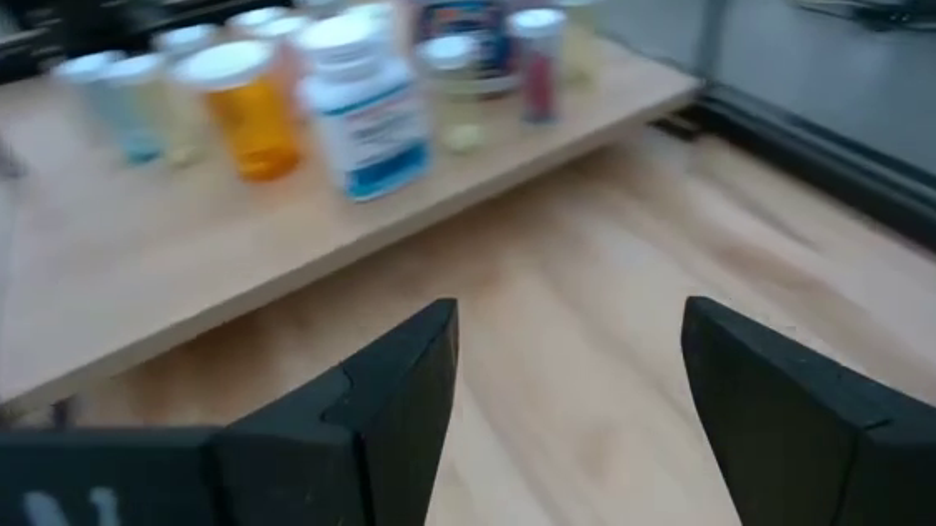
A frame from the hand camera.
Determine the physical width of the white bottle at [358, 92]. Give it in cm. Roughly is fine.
5 centimetres
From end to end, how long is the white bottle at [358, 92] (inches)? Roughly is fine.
3 inches
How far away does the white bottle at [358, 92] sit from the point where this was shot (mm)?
252 millimetres
